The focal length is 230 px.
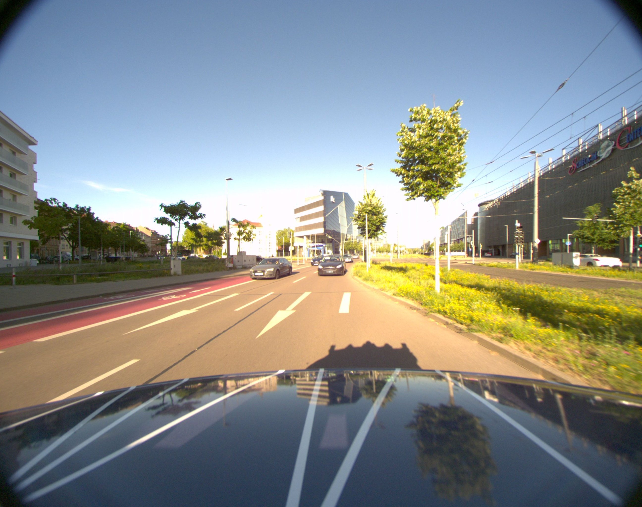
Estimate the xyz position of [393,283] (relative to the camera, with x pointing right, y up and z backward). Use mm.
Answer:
(3237, -1257, -10263)

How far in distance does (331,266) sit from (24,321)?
13244mm

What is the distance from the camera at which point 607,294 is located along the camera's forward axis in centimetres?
873

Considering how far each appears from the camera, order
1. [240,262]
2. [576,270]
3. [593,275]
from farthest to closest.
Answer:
[240,262] > [576,270] > [593,275]

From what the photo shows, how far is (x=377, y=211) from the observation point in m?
17.3

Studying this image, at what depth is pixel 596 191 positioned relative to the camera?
42.5 m

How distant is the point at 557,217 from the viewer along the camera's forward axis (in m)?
53.0

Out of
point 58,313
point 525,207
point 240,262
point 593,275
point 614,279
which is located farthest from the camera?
point 525,207

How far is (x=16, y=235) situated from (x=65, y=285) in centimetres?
3040

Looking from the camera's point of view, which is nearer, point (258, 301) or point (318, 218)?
point (258, 301)

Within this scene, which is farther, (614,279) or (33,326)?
(614,279)

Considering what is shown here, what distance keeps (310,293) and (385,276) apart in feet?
19.4

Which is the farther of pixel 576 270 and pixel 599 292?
pixel 576 270

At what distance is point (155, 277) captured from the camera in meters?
15.4

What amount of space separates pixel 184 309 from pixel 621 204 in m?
26.1

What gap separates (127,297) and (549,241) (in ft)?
268

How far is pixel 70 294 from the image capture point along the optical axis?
991cm

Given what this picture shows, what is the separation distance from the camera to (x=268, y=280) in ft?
48.9

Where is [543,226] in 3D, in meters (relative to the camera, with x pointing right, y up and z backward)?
(58.67, 7.74, -59.72)

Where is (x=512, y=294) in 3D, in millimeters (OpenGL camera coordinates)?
(6939, -1386, -8208)

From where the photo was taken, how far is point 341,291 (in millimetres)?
9584

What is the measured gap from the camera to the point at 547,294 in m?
8.21

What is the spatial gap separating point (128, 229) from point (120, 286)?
291 ft
